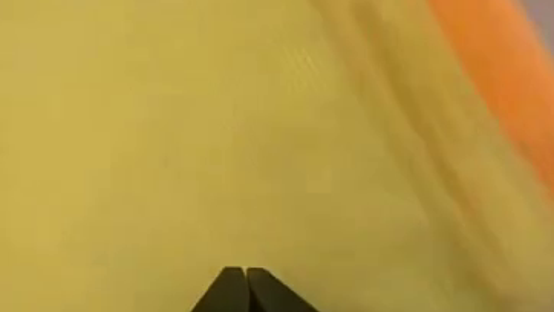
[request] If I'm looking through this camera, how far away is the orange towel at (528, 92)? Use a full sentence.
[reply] The orange towel at (528, 92) is at a depth of 6 inches.
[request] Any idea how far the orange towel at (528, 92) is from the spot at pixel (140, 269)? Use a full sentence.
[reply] Between the orange towel at (528, 92) and the spot at pixel (140, 269), the distance is 5 inches.
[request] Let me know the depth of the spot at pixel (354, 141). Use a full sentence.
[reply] The depth of the spot at pixel (354, 141) is 7 inches.
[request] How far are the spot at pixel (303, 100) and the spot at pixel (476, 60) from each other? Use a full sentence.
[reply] The direct distance between the spot at pixel (303, 100) and the spot at pixel (476, 60) works out to 2 inches.
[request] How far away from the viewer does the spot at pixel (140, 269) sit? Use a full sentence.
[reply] In camera coordinates, the spot at pixel (140, 269) has a depth of 7 inches.
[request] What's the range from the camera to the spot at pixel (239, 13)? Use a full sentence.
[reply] The depth of the spot at pixel (239, 13) is 7 inches.
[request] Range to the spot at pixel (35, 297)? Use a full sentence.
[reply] The picture puts the spot at pixel (35, 297) at a depth of 7 inches.
